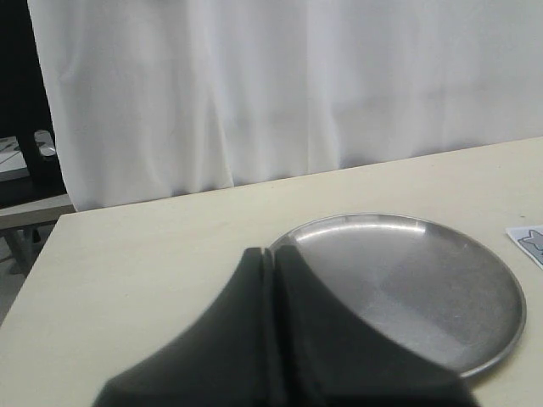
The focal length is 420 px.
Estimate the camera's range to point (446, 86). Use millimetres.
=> It's 697 millimetres away.
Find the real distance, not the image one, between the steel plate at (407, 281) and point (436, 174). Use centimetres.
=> Best guess: 29.8 centimetres.
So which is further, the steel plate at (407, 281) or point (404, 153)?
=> Point (404, 153), I'd say.
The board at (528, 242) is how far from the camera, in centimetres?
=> The depth is 48.9 centimetres.
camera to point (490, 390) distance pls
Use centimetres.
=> Its depth is about 31.8 centimetres.
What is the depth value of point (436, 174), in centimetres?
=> Approximately 67.2 centimetres.
